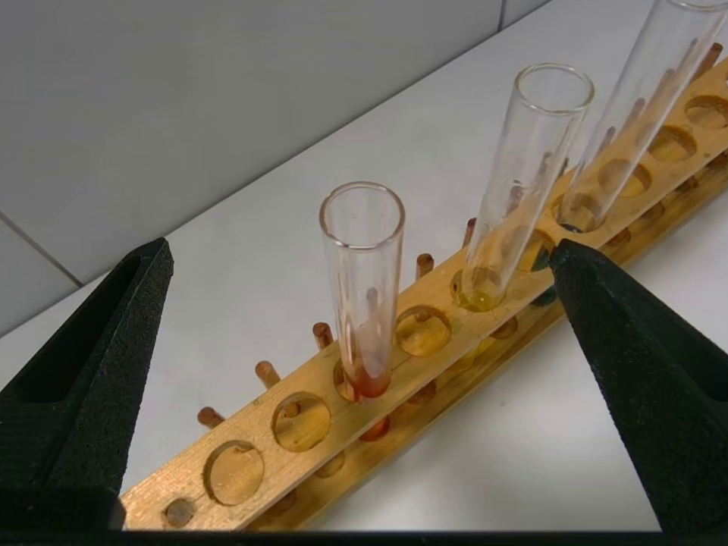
What's the distance to the red tube at (x=362, y=304) from the camera position? (Unit: centimetres) Roughly is fine. -> About 12 cm
Along the viewing direction, how far away is the point at (x=81, y=225)? (Unit: centimetres) Roughly is fine. -> About 30 cm
At what distance from the camera does the point at (x=391, y=370) appear? (Unit: centimetres) Roughly is fine. -> About 18 cm
How long would a straight line from the point at (x=672, y=270) to the red tube at (x=362, y=304) be? (Unit: centimetres) Roughly is fine. -> About 25 cm
Work out how far the point at (x=672, y=270) is from the camera's viewpoint. (Unit: centimetres) Roughly is fine. -> About 30 cm
What is the distance between the camera and the point at (x=174, y=387)? (Unit: centimetres) Roughly is fine. -> About 28 cm
Could you tell me how far apart the point at (x=101, y=376) and the point at (x=81, y=225) really are? (Unit: centimetres) Roughly is fine. -> About 26 cm
